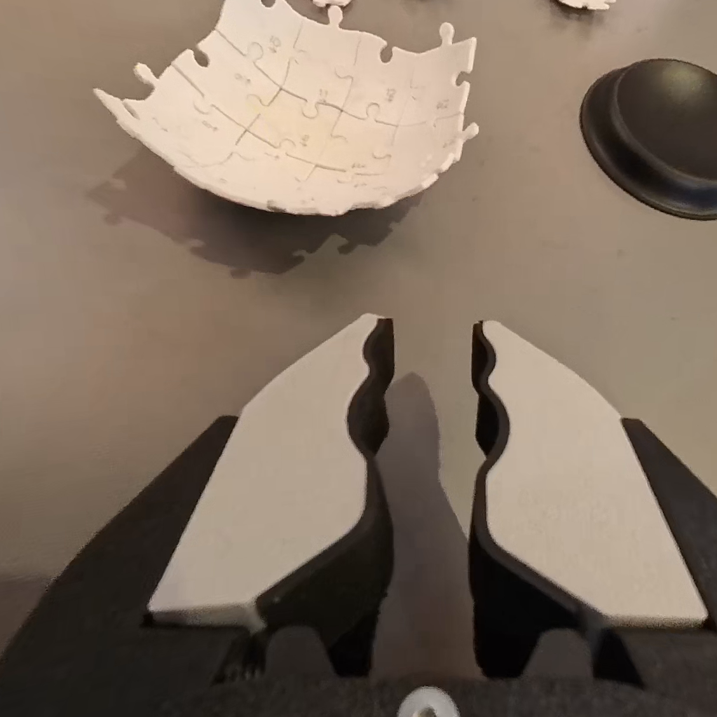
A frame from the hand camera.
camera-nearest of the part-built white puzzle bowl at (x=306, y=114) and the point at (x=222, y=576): The point at (x=222, y=576)
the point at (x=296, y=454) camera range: 9 centimetres
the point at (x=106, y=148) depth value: 20 centimetres
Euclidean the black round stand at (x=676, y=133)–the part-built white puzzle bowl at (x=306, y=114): 16 centimetres
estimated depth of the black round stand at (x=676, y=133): 20 centimetres
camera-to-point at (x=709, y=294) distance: 19 centimetres
